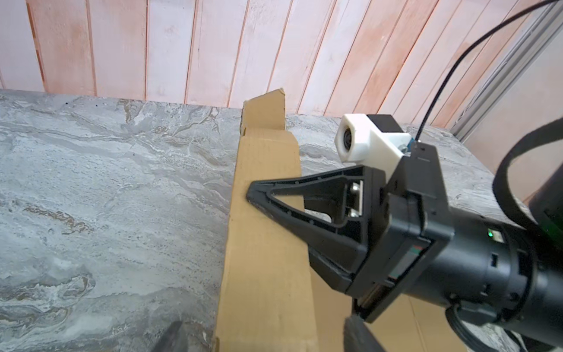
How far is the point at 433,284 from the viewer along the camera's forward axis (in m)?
0.167

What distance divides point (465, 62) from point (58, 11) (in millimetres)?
765

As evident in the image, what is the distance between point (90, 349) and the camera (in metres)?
0.231

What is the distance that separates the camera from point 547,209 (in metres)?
0.156

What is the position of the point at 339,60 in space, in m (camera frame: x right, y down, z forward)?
(0.107, -0.205, 0.554)

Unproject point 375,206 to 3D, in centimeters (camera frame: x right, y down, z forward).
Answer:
(5.4, 1.6, 17.4)

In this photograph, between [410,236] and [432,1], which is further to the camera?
[432,1]

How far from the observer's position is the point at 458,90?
0.717m

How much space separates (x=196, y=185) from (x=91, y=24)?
0.254 metres

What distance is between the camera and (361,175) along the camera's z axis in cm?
19.7

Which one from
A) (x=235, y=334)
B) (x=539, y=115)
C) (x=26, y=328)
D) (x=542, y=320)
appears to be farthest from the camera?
(x=539, y=115)

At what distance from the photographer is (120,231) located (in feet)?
0.995

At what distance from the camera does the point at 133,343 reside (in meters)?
0.244

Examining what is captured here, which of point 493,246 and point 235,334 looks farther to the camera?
point 493,246

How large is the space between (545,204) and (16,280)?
15.12 inches

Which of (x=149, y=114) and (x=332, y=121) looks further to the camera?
(x=332, y=121)

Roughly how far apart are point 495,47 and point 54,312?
0.872 metres

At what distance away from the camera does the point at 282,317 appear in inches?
5.66

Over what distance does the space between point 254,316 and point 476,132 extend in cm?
82.6

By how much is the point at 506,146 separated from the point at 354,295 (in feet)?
2.430

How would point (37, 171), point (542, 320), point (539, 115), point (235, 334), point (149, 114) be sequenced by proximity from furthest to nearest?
point (539, 115)
point (149, 114)
point (37, 171)
point (542, 320)
point (235, 334)

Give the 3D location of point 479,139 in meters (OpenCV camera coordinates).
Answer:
(0.499, -0.087, 0.769)

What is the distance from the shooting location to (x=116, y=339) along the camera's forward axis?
0.241 m
